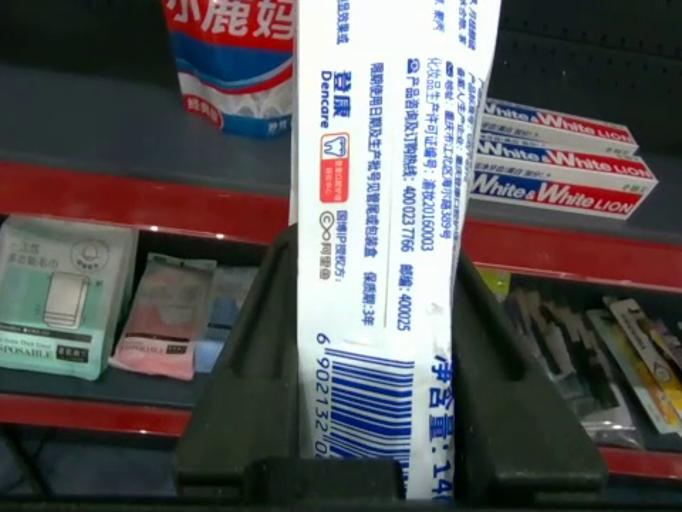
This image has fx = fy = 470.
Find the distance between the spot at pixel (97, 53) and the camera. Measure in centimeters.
About 47.4 cm
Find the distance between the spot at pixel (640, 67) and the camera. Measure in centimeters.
About 61.2 cm
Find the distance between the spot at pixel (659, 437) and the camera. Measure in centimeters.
About 75.0 cm
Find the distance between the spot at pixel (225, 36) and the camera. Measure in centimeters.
About 35.3 cm
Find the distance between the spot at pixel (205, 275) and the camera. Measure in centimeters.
About 78.9 cm
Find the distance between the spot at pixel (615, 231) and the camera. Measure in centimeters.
About 40.5 cm
